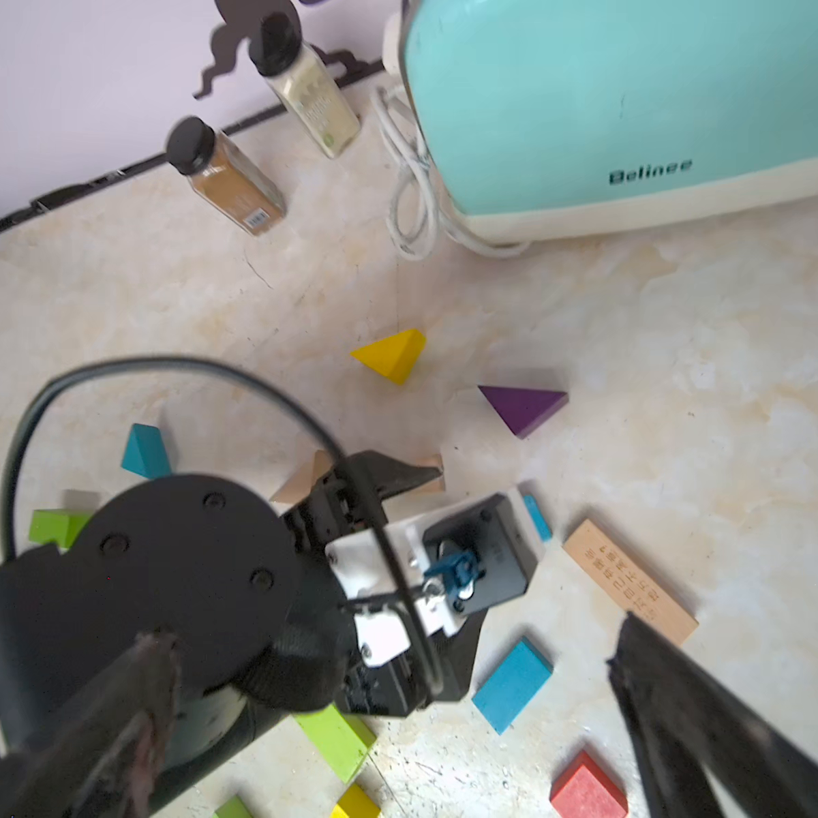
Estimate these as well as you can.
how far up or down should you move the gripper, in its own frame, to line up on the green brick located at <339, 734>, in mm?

Down by 253 mm

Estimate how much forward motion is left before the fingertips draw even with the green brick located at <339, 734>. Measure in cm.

12.5 cm

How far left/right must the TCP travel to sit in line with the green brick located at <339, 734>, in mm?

Left by 41 mm

